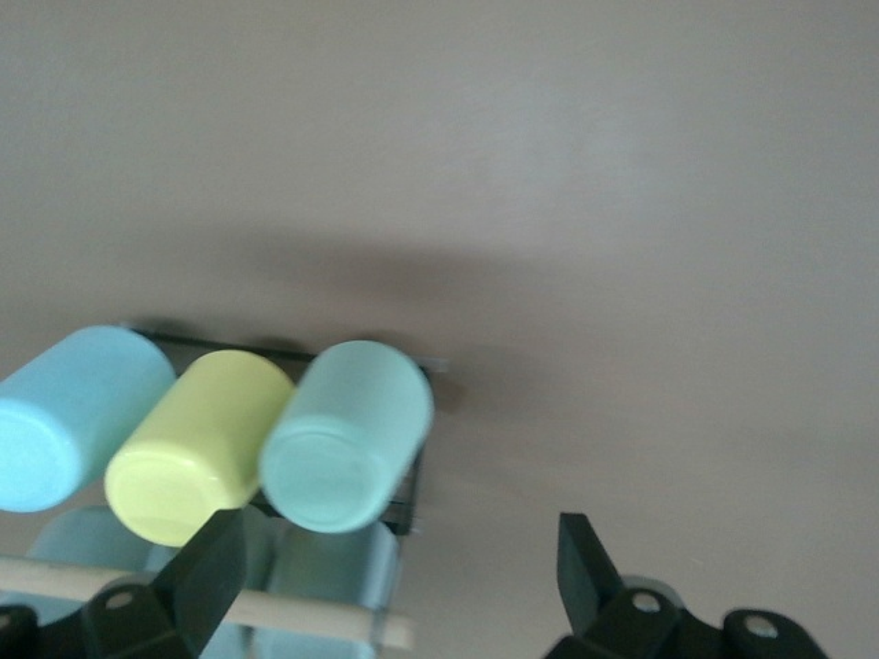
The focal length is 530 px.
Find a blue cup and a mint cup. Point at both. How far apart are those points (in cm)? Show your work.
Blue cup: at (76, 419), depth ≈ 23.7 cm
Mint cup: at (350, 440), depth ≈ 22.5 cm
Offset across the image ≈ 12.6 cm
Depth offset = 23.7 − 22.5 = 1.2 cm
Total distance = √(offset across the image² + depth offset²) = √(12.6² + 1.2²) = 12.7 cm
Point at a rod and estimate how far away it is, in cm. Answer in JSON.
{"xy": [304, 622], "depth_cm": 22.5}
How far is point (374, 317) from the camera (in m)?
0.37
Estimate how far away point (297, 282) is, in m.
0.37
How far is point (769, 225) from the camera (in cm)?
34.8
